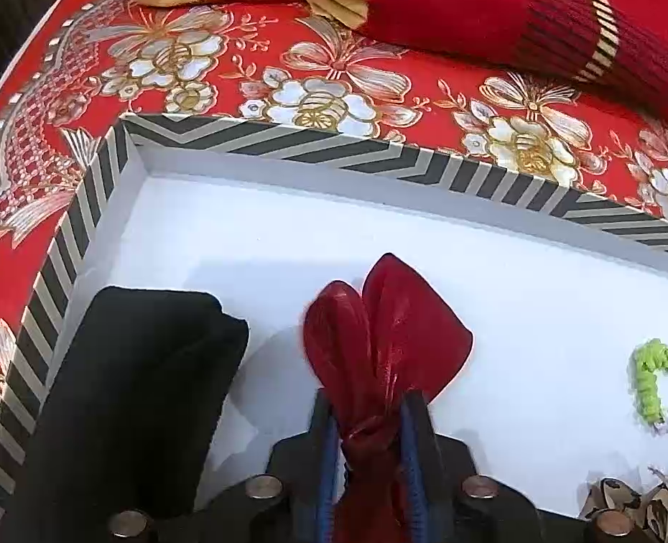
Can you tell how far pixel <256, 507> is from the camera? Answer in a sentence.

Measured from the camera, pixel <256, 507> is 72 mm away.

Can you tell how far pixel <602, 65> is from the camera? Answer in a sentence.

Measured from the camera, pixel <602, 65> is 198 mm away.

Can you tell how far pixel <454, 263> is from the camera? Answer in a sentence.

Measured from the camera, pixel <454, 263> is 172 mm away.

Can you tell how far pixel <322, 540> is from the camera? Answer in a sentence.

Measured from the camera, pixel <322, 540> is 69 mm away.

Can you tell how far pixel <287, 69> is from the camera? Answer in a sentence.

Measured from the camera, pixel <287, 69> is 214 mm away.

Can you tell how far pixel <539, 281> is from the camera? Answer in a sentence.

Measured from the camera, pixel <539, 281> is 172 mm away.

